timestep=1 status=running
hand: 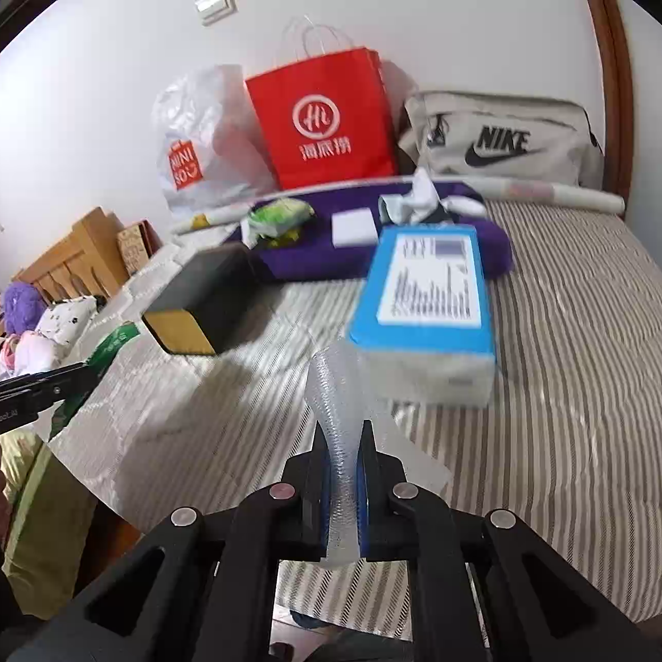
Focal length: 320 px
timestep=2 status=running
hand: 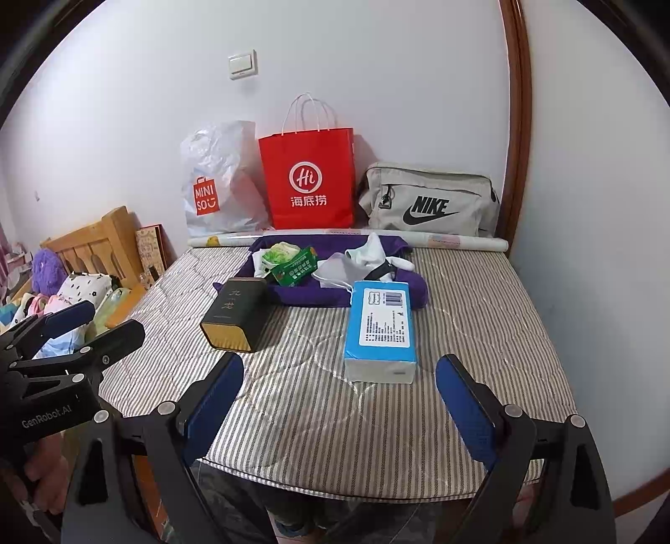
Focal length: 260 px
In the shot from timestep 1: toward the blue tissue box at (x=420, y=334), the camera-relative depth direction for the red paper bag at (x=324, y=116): closer
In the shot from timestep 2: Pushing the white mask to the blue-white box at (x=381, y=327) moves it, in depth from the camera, closer
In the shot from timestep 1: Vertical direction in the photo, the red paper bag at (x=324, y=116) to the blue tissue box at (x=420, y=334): down.
